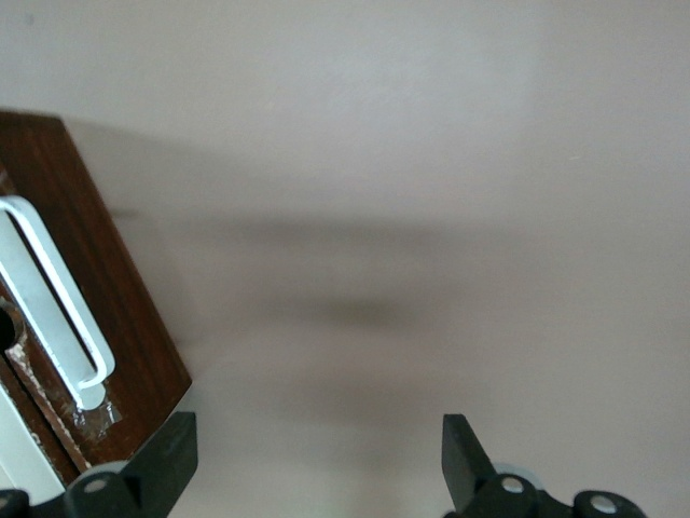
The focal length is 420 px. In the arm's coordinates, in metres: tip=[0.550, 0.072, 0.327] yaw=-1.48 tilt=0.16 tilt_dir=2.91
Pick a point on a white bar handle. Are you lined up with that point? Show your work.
White bar handle: at (59, 308)
Where the gripper would land: (349, 220)
Gap right in the picture ≈ -0.245 m
Gap up in the picture ≈ -0.043 m
Picture right, in the arm's axes = (cos(yaw), sin(yaw)) = (cos(-1.48), sin(-1.48)) = (0.091, -0.996)
Picture up, in the arm's axes = (-sin(yaw), cos(yaw)) = (0.996, 0.091)
Move = gap right × picture right + gap up × picture up = -0.245 × (0.091, -0.996) + (-0.043) × (0.996, 0.091) = (-0.065, 0.240) m
Target = tip + move = (0.550, 0.072) + (-0.065, 0.240) = (0.485, 0.312) m
Length of the move = √((-0.065)² + 0.240²) = 0.249 m
Lined up (within 0.02 m)? 0.249 ≥ 0.02, so no
